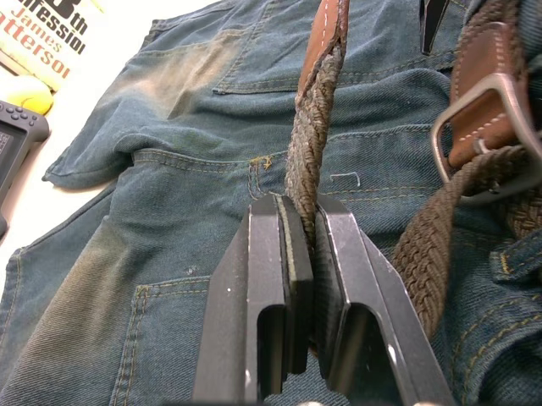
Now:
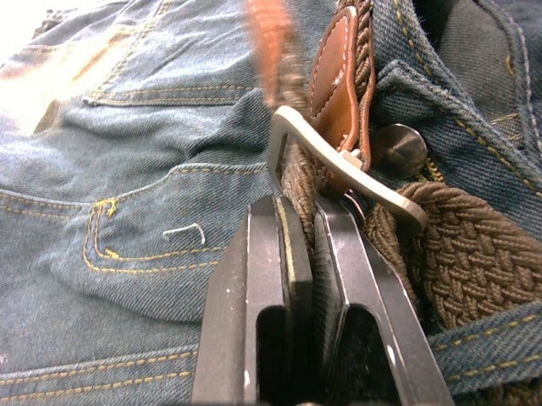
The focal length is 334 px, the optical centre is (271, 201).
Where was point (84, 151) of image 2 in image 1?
[221, 129]
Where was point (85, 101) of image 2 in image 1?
[214, 91]
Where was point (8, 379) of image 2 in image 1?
[207, 277]
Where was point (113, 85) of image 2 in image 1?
[236, 78]
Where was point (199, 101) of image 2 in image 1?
hidden
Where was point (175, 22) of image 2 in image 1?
[282, 24]
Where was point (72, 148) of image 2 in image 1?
[209, 127]
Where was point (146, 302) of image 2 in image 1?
hidden
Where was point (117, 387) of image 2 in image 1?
hidden
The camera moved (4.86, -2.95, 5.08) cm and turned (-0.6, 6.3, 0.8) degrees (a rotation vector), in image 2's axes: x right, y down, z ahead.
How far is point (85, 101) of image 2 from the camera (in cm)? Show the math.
Same point in image 1: (214, 91)
Lens distortion: small
Corrected for the turn = (214, 91) rotated by (0.6, -6.3, -0.8) degrees = (173, 85)
Parallax in x = 173 - 85 = 88 px
Pixels from centre = 173 - 271 = -98 px
Depth = (focal length * move right - pixels from centre * move ahead) / parallax = (334 * 4.86 - (-98) * 5.08) / 88 = (1623.24 - (-497.84)) / 88 = 2121.08 / 88 = 24.1 cm
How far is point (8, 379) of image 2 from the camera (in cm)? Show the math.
Same point in image 1: (207, 277)
Lens distortion: small
Corrected for the turn = (207, 277) rotated by (0.6, -6.3, -0.8) degrees = (169, 277)
Parallax in x = 169 - 8 = 161 px
Pixels from centre = 169 - 271 = -102 px
Depth = (focal length * move right - pixels from centre * move ahead) / parallax = (334 * 4.86 - (-102) * 5.08) / 161 = (1623.24 - (-518.16)) / 161 = 2141.4 / 161 = 13.3 cm
